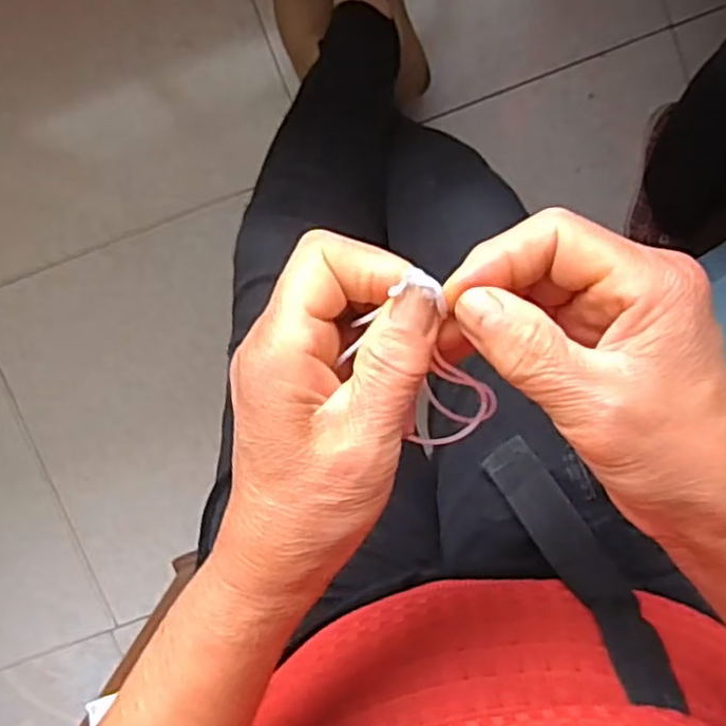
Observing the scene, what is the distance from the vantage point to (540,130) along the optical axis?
3.280 ft

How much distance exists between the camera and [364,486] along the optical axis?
24.9cm

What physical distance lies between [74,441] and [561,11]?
90.9cm

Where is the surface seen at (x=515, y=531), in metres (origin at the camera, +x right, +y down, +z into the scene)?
(0.100, 0.110, 0.472)

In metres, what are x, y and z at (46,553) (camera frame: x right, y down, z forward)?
(-0.476, 0.292, 1.135)

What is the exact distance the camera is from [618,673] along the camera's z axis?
14.07 inches

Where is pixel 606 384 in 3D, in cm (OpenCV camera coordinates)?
(7.9, 0.7, 23.4)

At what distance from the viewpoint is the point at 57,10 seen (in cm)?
103.4

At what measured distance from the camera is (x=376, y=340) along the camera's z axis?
10.05 inches

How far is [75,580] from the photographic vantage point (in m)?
1.13

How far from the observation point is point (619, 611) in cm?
38.0

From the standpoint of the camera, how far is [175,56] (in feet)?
3.37

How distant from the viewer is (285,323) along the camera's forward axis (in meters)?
0.25

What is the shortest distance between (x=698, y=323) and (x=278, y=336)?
13.9cm

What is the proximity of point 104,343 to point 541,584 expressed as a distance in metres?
0.84

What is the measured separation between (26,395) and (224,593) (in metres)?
0.94

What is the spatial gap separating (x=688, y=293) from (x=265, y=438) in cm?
14.9
